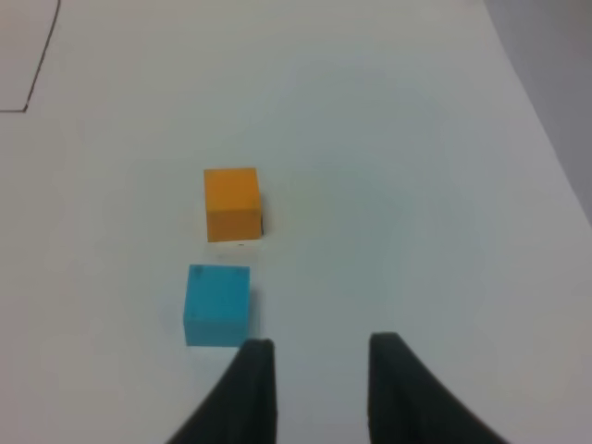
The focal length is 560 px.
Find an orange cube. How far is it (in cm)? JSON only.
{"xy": [231, 202], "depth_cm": 40.5}
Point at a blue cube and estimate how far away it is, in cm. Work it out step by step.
Location: (217, 303)
Opposite edges: (215, 346), (218, 265)
Apparent span = sqrt((218 - 215)^2 + (346 - 265)^2) = 81 px
Actual span ≈ 5.3 cm
Distance from the camera = focal length * actual span / apparent span = 560 * 5.3 / 81 = 36.6 cm
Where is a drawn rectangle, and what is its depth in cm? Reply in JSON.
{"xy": [28, 92], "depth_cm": 51.8}
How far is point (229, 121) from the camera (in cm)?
51.6
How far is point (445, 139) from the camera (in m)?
0.52
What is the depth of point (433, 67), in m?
0.59
